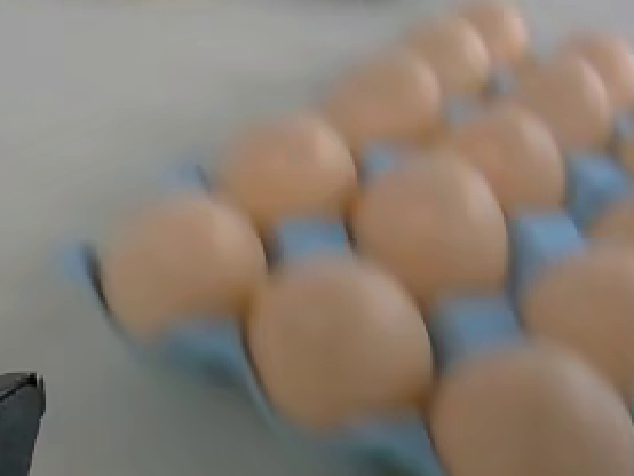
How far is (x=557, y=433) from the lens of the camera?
0.173m

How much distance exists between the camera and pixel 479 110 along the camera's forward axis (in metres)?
0.253

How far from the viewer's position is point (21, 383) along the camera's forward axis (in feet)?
0.297

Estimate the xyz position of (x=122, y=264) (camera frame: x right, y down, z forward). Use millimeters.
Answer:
(-44, 6, 202)

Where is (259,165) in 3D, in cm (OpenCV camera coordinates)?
(-1.4, -1.7, 22.1)

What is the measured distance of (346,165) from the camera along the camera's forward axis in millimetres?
232

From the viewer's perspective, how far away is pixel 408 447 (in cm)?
17.6

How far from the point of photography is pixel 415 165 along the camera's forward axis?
21.9 centimetres

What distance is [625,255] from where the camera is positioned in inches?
8.78

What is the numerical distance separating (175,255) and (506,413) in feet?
0.259

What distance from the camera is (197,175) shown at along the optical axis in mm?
238

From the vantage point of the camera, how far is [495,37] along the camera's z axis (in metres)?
0.318

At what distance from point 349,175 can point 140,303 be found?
0.208 ft

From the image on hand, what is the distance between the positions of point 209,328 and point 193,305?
0.011 meters

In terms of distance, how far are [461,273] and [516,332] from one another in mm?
18

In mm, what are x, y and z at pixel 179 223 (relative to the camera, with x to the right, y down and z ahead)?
(-31, -3, 203)
